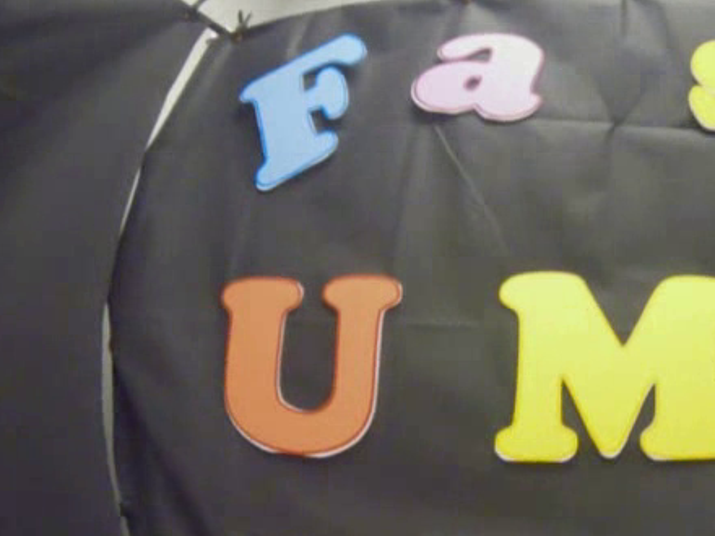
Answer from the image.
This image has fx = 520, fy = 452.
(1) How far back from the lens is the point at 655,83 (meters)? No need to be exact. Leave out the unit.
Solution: 0.77
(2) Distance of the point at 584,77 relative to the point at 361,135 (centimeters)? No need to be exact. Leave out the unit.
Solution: 41
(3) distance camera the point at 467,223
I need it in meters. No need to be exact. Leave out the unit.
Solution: 0.80
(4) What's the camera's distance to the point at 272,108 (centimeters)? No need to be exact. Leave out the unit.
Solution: 106
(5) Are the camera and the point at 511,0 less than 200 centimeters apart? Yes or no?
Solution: yes
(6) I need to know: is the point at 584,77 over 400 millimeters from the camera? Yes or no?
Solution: yes
